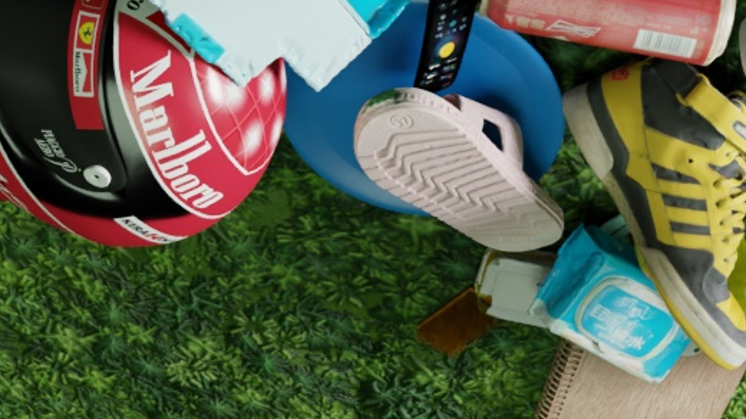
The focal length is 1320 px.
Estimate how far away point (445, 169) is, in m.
0.97
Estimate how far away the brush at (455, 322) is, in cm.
119.8
